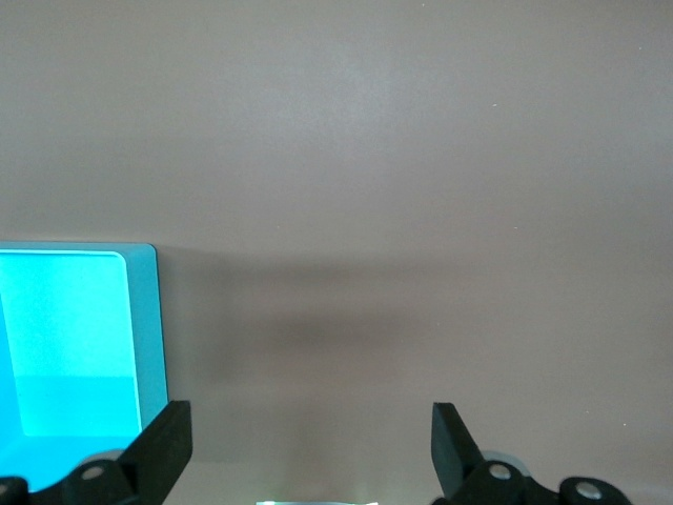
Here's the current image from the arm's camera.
**distance camera point 413,456
Report lengths in inches. No need to be exact.**
25 inches.

**distance camera point 215,174
Report lengths in inches. No need to be exact.**
21 inches.

**distance camera point 115,394
Report lengths in inches. No need to be exact.**
23 inches.

**distance camera point 591,51
Report lengths in inches. No need to be exact.**
20 inches.

**distance camera point 124,181
Report lengths in inches. No need to be exact.**
21 inches.

**distance camera point 325,94
Report lengths in inches. No need to be exact.**
20 inches.

**Depth reading at point 400,442? Report lengths in inches. No need to be exact.**
25 inches.

**Between point 124,181 and point 591,51, how far is it? Report lengths in inches. No need to be exact.**
25 inches.

